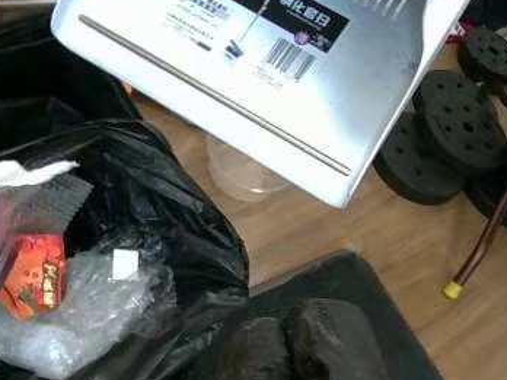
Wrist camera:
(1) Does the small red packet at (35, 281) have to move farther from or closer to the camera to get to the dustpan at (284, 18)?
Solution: closer
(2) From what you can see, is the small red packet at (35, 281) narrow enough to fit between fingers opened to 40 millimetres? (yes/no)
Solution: no
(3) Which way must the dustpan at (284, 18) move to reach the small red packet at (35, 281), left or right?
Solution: left
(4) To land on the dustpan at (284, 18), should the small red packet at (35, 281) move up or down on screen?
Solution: up
